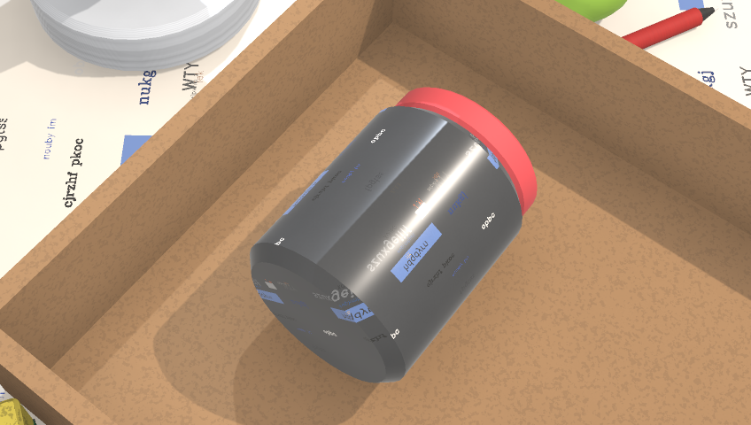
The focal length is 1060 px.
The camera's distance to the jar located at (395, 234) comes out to 17 inches.
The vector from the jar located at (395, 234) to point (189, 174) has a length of 5 inches.
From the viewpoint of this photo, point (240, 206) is 22 inches away.
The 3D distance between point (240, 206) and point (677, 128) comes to 9 inches.
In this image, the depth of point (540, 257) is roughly 21 inches.
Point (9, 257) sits 21 inches from the camera.
